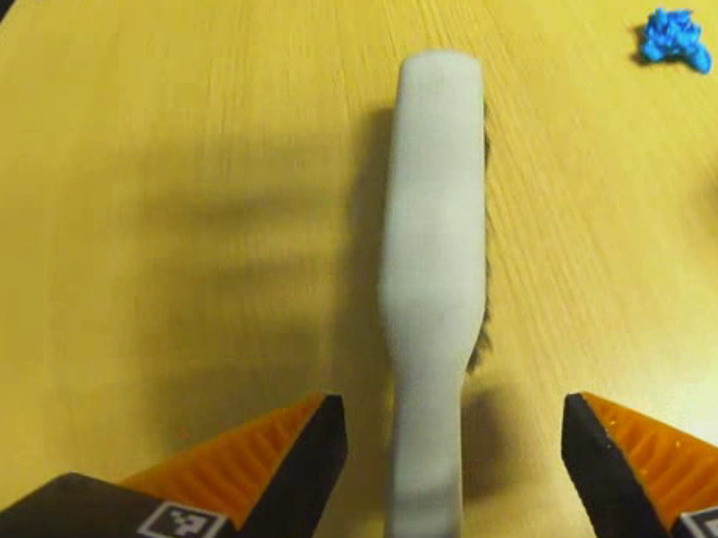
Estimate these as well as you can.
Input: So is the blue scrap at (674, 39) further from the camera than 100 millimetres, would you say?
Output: yes
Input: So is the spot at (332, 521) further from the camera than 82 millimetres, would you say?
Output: yes
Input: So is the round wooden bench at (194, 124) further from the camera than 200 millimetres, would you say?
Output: yes
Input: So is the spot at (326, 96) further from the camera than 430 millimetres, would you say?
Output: no
